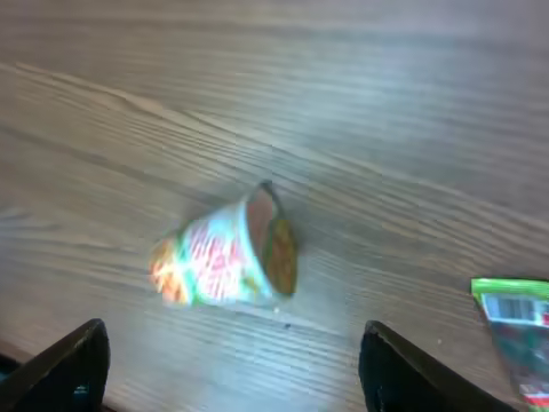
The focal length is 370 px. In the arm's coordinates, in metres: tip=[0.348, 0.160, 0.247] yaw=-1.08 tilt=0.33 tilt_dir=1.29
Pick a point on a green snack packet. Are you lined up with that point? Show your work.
Green snack packet: pixel (544, 314)
Going straight down, the gripper lands at: (301, 186)
Gap right in the picture ~ 0.192 m
Gap up in the picture ~ -0.086 m
Picture right, in the arm's axes = (cos(yaw), sin(yaw)) = (cos(-1.08), sin(-1.08)) = (0.471, -0.882)
Picture up, in the arm's axes = (-sin(yaw), cos(yaw)) = (0.882, 0.471)
Move = gap right * picture right + gap up * picture up = 0.192 * (0.471, -0.882) + (-0.086) * (0.882, 0.471) = (0.015, -0.210) m
New position = tip + move = (0.348, 0.160) + (0.015, -0.210) = (0.363, -0.050) m
Distance to move = sqrt(0.015**2 + (-0.210)**2) = 0.211 m
Lined up (within 0.02 m)? 0.211 >= 0.02, so no
